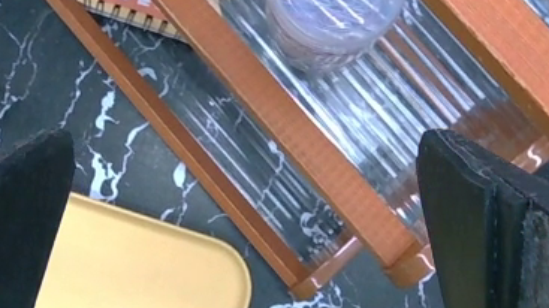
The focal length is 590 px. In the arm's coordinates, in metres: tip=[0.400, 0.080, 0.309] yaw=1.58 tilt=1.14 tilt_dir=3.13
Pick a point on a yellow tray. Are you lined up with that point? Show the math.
Yellow tray: at (144, 298)
Spot straight below the gripper: (233, 196)
Gap right in the image ~ -0.060 m
Gap up in the image ~ -0.069 m
Image right, in the arm's axes = (cos(yaw), sin(yaw)) = (cos(1.58), sin(1.58)) = (-0.009, 1.000)
Image up, in the arm's axes = (-sin(yaw), cos(yaw)) = (-1.000, -0.009)
Move = gap right * image right + gap up * image up = -0.060 * (-0.009, 1.000) + (-0.069) * (-1.000, -0.009) = (0.070, -0.059) m
Goal = tip + move = (0.400, 0.080) + (0.070, -0.059) = (0.470, 0.021) m
Length of the move = sqrt(0.070**2 + (-0.059)**2) = 0.092 m
Lined up (within 0.02 m)? 0.092 >= 0.02, so no
